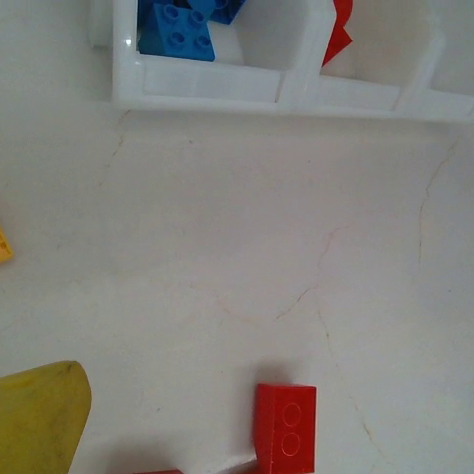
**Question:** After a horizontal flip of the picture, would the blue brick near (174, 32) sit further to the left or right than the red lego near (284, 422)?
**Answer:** Right.

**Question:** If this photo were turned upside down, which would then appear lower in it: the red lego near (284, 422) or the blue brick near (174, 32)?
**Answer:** The blue brick.

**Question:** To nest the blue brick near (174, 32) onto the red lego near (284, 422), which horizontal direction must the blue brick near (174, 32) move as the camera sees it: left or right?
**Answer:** Right.

